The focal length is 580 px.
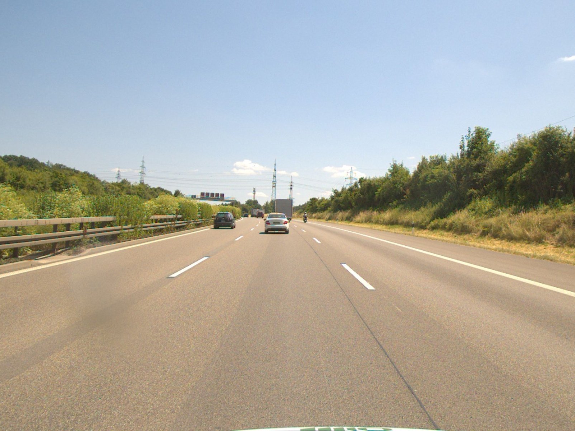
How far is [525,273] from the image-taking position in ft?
49.5

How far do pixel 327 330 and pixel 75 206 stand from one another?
18592mm

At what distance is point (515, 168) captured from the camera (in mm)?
41261

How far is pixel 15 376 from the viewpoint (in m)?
5.54

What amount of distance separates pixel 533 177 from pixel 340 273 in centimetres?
2571

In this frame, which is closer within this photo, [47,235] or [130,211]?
[47,235]

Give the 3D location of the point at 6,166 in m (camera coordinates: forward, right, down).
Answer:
(72.91, -34.45, -5.72)

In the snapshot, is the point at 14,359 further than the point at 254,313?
No

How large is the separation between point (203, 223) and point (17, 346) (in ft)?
160

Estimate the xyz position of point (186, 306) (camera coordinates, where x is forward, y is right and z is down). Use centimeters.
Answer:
(949, -163, 141)

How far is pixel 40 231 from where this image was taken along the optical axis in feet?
67.6

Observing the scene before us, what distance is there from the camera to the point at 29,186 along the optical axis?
8039 cm

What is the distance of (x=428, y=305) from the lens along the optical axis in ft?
32.2

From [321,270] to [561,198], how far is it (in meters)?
23.2

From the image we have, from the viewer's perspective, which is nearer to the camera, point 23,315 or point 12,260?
point 23,315

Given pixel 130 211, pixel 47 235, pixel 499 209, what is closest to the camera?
pixel 47 235

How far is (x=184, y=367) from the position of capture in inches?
228

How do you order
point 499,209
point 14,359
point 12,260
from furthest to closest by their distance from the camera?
point 499,209
point 12,260
point 14,359

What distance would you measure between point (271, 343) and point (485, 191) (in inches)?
1684

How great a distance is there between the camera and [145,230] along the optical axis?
30.9 m

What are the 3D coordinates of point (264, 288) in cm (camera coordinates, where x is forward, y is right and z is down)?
(1176, -47, 140)

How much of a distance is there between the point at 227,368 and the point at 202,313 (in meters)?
3.11

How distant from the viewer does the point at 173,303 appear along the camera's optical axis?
32.2ft
